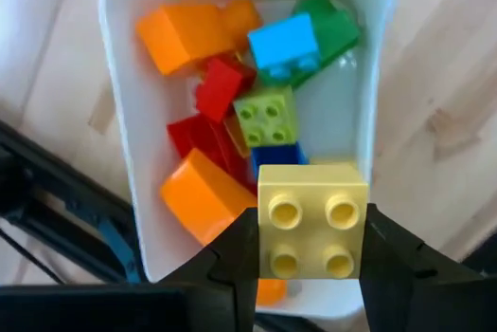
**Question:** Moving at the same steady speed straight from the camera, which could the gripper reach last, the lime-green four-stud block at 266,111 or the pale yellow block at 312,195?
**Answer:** The lime-green four-stud block.

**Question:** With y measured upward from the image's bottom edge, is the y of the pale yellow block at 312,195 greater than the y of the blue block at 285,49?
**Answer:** No.

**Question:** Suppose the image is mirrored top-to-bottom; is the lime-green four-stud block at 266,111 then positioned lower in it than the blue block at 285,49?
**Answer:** No.

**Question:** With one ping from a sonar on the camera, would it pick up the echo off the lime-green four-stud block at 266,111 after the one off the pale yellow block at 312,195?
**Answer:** Yes.

